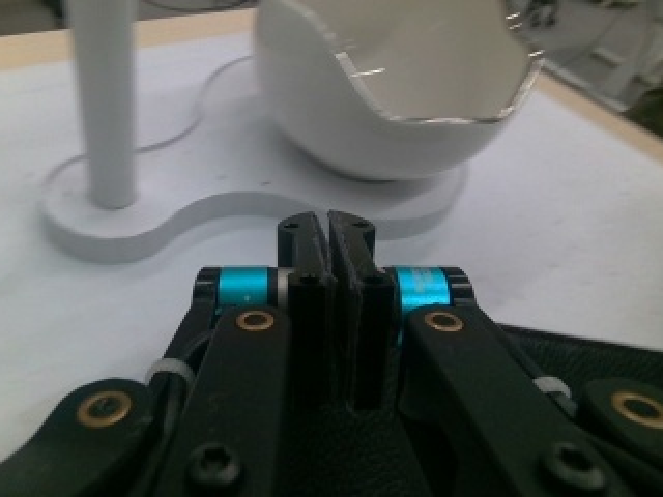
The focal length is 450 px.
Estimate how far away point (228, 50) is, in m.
0.33
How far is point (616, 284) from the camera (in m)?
0.26
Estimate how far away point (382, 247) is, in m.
0.23
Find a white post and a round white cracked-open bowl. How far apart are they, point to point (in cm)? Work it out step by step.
White post: at (108, 181), depth ≈ 18.3 cm
Round white cracked-open bowl: at (396, 77), depth ≈ 26.0 cm
Offset across the image ≈ 15.4 cm
Depth offset = 26.0 − 18.3 = 7.7 cm
Straight-line distance = √(offset across the image² + depth offset²) = √(15.4² + 7.7²) = 17.2 cm
